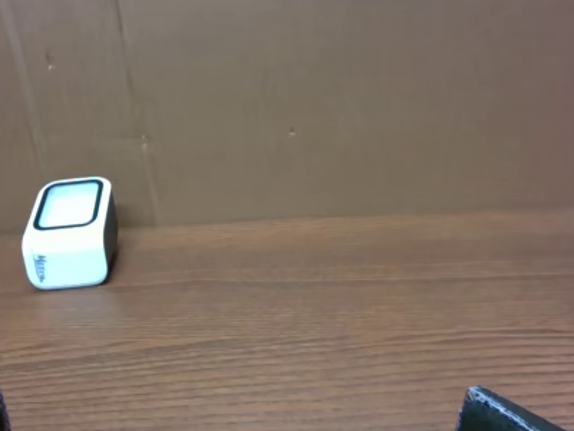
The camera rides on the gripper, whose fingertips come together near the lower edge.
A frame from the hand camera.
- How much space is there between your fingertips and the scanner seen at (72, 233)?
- 44.0 centimetres.
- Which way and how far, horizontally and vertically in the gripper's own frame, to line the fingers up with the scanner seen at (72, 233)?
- Left: 17.1 centimetres; down: 12.9 centimetres.
